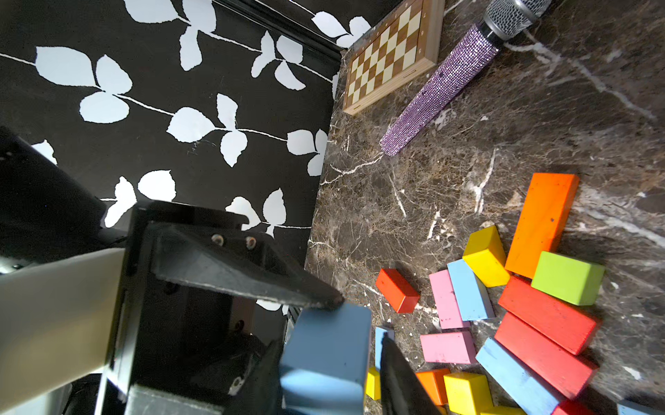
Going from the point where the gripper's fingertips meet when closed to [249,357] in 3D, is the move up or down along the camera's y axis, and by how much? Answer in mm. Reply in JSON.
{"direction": "down", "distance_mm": 22}

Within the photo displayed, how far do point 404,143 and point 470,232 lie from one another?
166mm

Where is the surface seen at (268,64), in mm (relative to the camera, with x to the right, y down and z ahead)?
(-168, -381, 639)

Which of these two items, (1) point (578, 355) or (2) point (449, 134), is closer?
(1) point (578, 355)

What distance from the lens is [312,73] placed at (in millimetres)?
689

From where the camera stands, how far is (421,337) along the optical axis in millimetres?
298

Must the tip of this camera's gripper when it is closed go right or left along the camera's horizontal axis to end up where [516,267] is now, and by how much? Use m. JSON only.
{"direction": "right", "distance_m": 0.175}

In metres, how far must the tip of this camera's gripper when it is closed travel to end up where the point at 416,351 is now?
0.28

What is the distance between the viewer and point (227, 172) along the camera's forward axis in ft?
2.07

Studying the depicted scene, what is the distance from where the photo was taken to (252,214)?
0.67 meters

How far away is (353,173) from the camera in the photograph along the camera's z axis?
0.53 metres

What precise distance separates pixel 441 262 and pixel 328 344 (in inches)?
10.55

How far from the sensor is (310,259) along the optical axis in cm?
67.1

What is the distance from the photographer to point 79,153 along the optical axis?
0.51 meters

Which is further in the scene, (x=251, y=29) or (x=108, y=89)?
(x=251, y=29)

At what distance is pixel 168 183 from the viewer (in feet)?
1.91

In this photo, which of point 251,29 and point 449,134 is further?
point 251,29

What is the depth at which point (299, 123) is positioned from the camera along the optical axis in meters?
0.69

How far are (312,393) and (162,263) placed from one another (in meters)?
0.08

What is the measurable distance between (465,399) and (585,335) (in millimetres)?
117

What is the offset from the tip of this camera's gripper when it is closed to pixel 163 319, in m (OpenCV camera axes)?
(-0.073, -0.007, 0.006)

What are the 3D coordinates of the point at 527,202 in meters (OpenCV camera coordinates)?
(0.184, -0.010, 0.217)

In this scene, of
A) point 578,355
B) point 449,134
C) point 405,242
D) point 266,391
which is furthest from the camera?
point 405,242

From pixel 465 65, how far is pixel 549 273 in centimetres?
22.4

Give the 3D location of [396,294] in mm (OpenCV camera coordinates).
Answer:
(94, 106, 326)

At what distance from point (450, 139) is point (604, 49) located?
0.466 feet

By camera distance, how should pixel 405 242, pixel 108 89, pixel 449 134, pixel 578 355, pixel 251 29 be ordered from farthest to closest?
pixel 251 29 → pixel 108 89 → pixel 405 242 → pixel 449 134 → pixel 578 355
